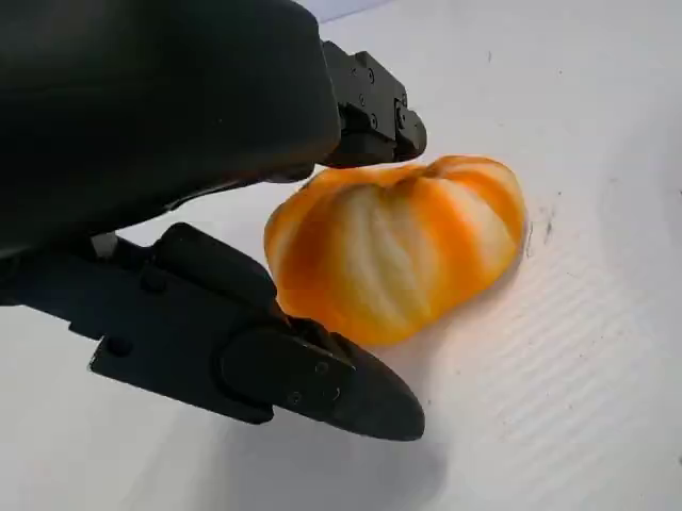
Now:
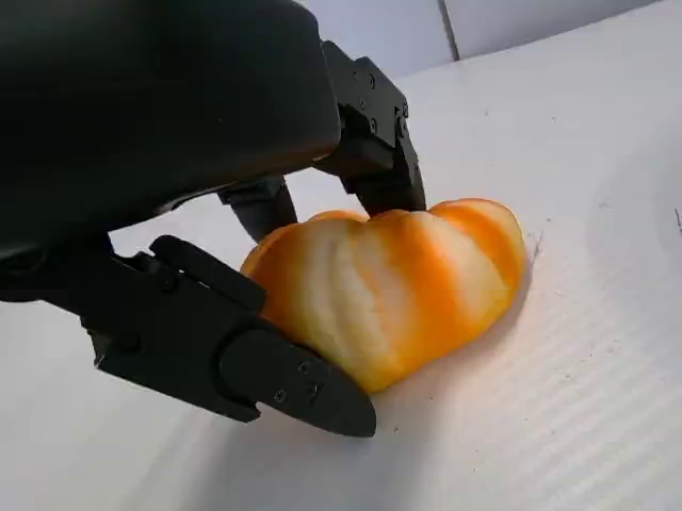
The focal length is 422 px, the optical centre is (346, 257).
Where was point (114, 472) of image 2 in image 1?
[154, 437]
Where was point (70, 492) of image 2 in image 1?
[116, 455]
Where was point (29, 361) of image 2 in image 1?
[33, 324]
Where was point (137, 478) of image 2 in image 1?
[179, 443]
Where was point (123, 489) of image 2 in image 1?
[167, 452]
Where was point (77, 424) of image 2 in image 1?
[104, 390]
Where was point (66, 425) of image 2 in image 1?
[93, 391]
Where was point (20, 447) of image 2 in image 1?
[52, 412]
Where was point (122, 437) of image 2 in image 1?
[153, 404]
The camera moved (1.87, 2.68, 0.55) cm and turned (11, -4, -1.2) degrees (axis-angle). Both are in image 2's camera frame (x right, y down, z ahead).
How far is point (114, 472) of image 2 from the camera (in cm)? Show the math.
Same point in image 1: (154, 437)
Lens distortion: small
Without the rotation = (154, 437) rotated by (-11, 4, 1.2) degrees = (165, 531)
Shift in y = 531 - 472 = 59 px
Pixels from centre = 531 - 257 = 274 px
Depth = (focal length * move down - pixels from centre * move ahead) / shift = (422 * 2.68 - 274 * 0.55) / 59 = (1130.96 - 150.7) / 59 = 980.26 / 59 = 16.6 cm
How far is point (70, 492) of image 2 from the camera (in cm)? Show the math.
Same point in image 1: (116, 455)
Lens distortion: small
Without the rotation = (116, 455) rotated by (-11, 4, 1.2) degrees = (124, 550)
Shift in y = 550 - 492 = 58 px
Pixels from centre = 550 - 257 = 293 px
Depth = (focal length * move down - pixels from centre * move ahead) / shift = (422 * 2.68 - 293 * 0.55) / 58 = (1130.96 - 161.15) / 58 = 969.81 / 58 = 16.7 cm
